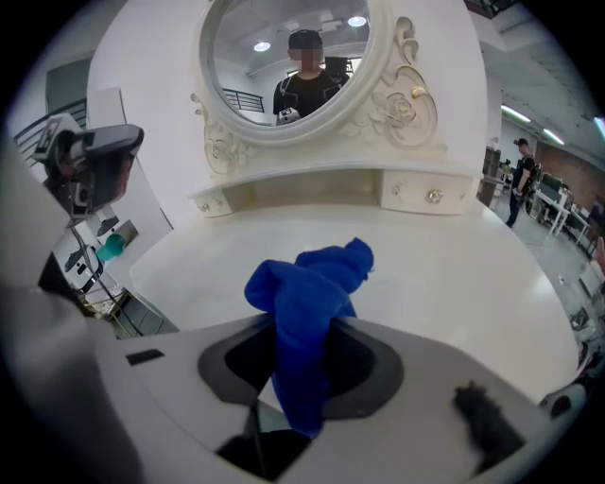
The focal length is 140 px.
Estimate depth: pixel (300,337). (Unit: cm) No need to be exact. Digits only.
8
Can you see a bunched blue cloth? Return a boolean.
true
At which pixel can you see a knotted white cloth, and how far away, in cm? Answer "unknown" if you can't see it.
unknown
